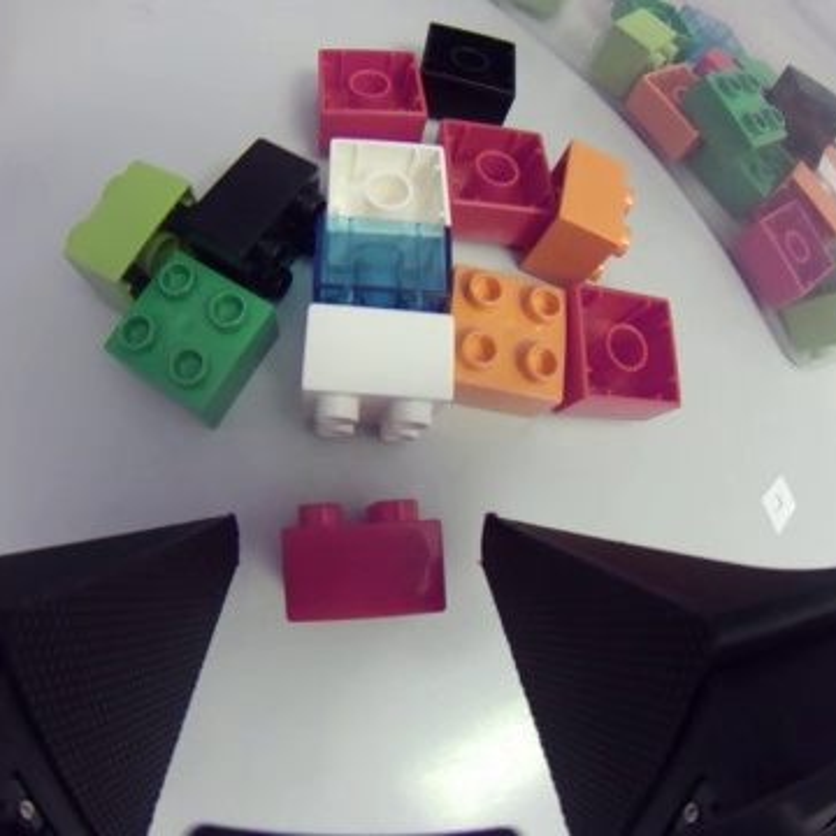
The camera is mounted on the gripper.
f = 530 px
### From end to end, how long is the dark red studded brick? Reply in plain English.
The object referred to as the dark red studded brick is roughly 3.1 centimeters long.

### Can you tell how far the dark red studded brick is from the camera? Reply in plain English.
Relative to the camera, the dark red studded brick sits at a depth of 9.9 centimeters.

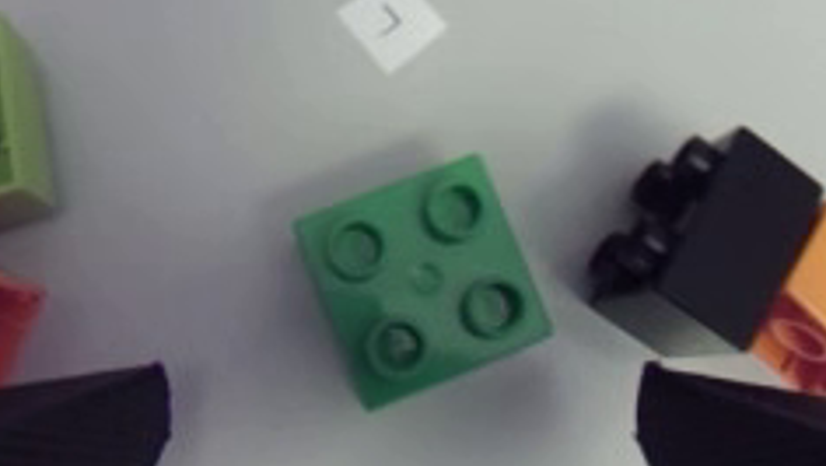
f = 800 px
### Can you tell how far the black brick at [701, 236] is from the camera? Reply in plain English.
Relative to the camera, the black brick at [701, 236] sits at a depth of 11.4 centimeters.

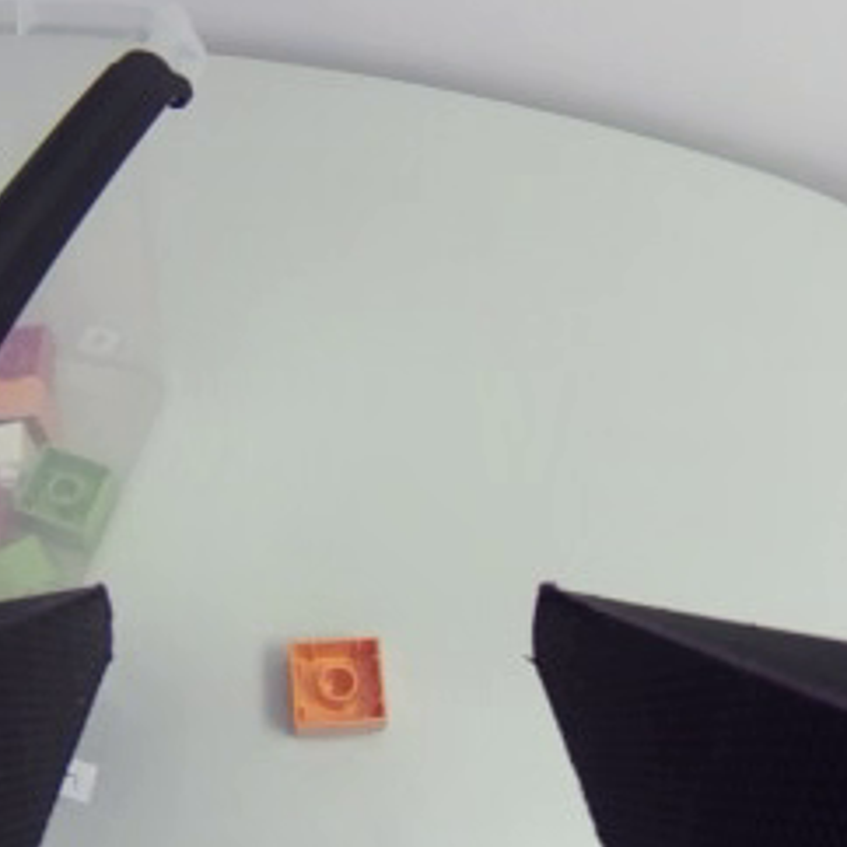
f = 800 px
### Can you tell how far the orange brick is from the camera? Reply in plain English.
Relative to the camera, the orange brick sits at a depth of 27.3 centimeters.

